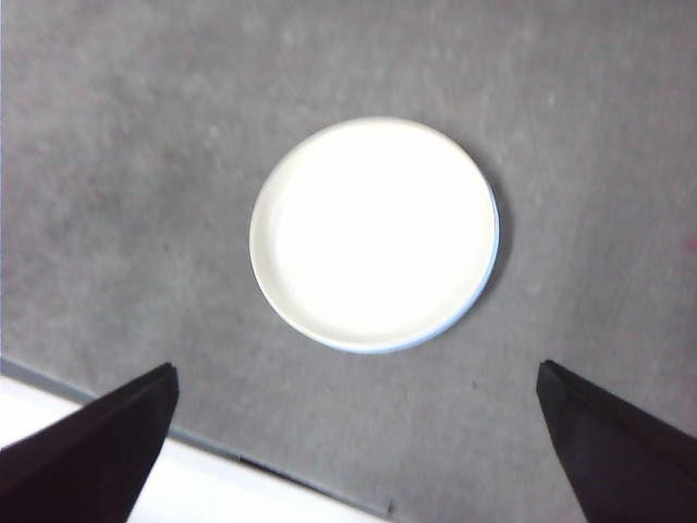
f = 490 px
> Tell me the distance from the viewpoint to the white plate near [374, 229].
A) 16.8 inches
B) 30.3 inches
A
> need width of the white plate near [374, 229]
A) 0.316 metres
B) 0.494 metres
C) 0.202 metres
C
